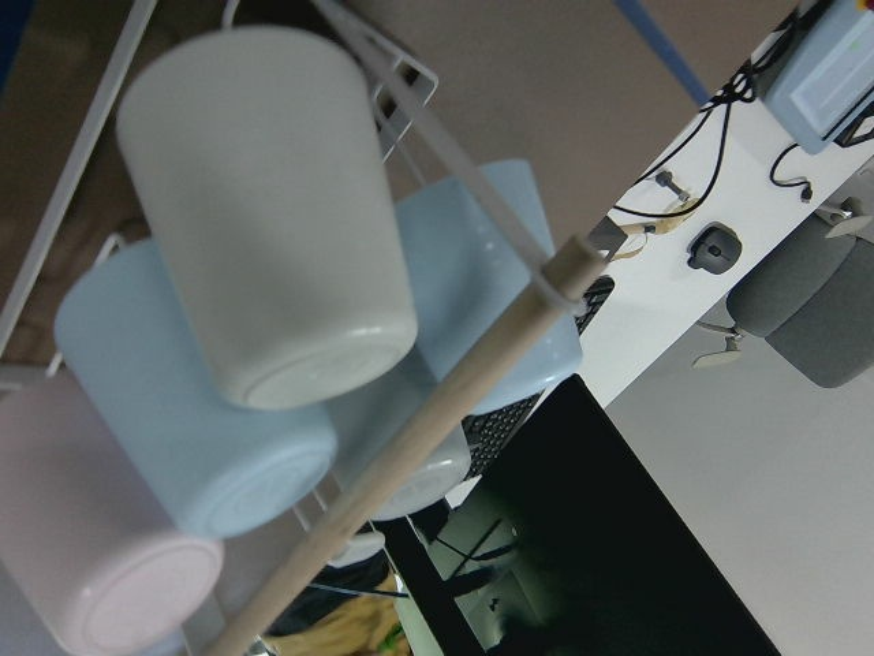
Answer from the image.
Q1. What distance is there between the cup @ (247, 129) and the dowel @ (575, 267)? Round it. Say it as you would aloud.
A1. four inches

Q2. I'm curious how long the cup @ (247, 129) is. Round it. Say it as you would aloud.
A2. four inches

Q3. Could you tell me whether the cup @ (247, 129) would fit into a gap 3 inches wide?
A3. yes

